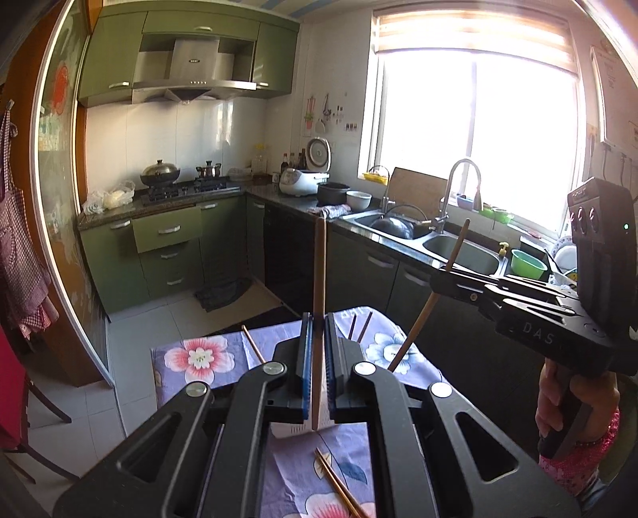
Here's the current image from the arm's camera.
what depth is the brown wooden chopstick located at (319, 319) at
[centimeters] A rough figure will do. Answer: ~12 centimeters
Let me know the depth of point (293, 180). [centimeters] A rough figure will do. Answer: ~155 centimeters
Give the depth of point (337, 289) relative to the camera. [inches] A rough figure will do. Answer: ~50 inches
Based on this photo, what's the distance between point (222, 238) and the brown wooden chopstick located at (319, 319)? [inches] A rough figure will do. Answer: ~71 inches
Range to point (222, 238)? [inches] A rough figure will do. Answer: ~70 inches
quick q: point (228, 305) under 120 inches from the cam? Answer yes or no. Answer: Yes
